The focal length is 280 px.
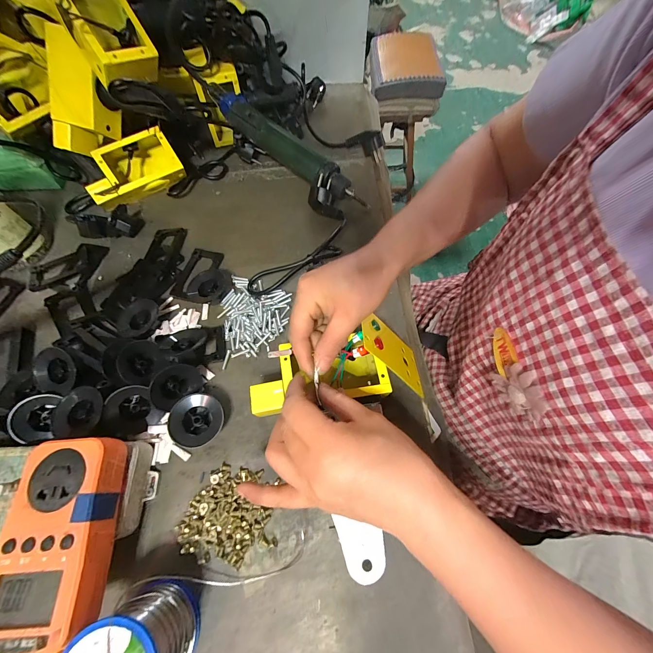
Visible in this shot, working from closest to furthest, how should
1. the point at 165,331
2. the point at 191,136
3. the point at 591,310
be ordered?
the point at 591,310
the point at 165,331
the point at 191,136

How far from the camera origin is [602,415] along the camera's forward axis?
0.476ft

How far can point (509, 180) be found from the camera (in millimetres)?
295

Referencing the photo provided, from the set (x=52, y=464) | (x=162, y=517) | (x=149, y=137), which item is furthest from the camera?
(x=149, y=137)

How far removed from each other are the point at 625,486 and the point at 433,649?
19.0cm

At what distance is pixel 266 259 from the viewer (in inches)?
14.89

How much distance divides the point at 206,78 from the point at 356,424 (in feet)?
1.62

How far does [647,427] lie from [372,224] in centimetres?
33.4

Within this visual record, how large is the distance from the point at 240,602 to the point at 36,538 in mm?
156

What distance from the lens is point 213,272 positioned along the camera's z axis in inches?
13.75

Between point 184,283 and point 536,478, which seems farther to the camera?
point 184,283

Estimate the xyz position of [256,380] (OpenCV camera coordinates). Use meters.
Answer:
(-0.075, 0.058, 0.306)

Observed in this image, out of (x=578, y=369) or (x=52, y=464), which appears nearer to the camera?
(x=578, y=369)

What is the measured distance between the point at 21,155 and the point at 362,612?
26.91 inches

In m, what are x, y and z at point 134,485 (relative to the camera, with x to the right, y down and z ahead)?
(-0.168, 0.139, 0.249)

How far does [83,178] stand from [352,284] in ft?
1.68

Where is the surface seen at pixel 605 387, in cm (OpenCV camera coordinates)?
(14.2, 3.1, 14.5)

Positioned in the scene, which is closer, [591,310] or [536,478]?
[591,310]

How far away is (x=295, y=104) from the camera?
47.1 cm

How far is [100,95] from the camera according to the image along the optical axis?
33.6 centimetres

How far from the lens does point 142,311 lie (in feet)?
1.07

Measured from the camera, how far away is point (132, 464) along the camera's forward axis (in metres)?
0.25

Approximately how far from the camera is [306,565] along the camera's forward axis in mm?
237
